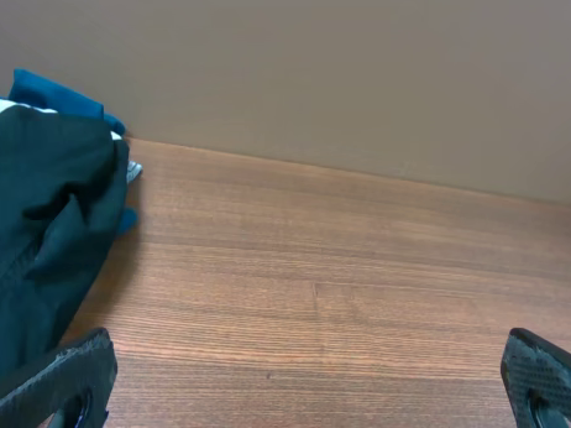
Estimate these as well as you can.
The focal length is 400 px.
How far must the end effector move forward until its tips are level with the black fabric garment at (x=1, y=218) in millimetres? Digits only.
162
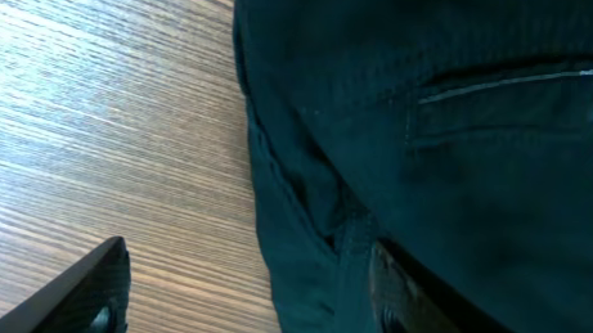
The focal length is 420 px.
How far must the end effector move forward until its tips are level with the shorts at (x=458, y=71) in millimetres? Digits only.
48
